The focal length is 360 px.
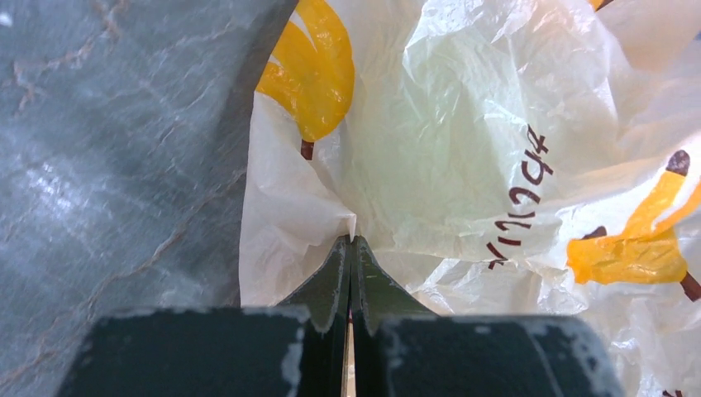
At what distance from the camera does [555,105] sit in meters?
0.195

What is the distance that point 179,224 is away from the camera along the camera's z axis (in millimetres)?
142

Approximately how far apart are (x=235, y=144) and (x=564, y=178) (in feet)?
0.571

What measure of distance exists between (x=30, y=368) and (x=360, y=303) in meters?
0.131

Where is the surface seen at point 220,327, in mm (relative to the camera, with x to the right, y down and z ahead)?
(-12, 12, 32)

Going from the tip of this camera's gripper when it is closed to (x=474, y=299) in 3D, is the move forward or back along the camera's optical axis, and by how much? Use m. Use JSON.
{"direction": "forward", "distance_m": 0.037}

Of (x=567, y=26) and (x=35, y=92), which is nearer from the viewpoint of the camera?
(x=35, y=92)

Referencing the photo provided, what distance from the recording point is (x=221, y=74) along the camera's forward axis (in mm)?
136

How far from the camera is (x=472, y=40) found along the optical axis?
0.174 metres

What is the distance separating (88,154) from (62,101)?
0.70 inches

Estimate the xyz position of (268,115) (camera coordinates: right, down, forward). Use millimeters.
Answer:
(-35, -33, 141)

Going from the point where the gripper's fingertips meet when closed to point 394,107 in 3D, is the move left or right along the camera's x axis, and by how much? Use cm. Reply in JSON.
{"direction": "right", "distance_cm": 2.0}

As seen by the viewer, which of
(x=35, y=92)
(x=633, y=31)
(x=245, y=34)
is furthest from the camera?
(x=633, y=31)

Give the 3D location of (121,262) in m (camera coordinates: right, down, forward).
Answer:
(-0.089, 0.024, 0.134)

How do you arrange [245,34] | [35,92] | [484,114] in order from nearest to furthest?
1. [35,92]
2. [245,34]
3. [484,114]

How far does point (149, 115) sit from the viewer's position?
127 millimetres

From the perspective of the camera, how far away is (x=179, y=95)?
0.131 m

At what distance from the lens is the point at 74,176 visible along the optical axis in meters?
0.120

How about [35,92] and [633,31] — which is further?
[633,31]

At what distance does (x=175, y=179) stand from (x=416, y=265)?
4.39 inches

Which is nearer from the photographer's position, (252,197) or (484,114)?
(252,197)

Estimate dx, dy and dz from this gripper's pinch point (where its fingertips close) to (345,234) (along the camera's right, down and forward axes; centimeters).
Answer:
(-0.3, -0.4, -0.4)

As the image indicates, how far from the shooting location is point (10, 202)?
11.3 cm

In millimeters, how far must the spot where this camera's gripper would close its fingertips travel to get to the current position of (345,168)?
36

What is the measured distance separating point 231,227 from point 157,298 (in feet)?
0.131

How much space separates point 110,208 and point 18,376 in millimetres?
67

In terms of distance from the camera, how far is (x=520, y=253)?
0.191 metres
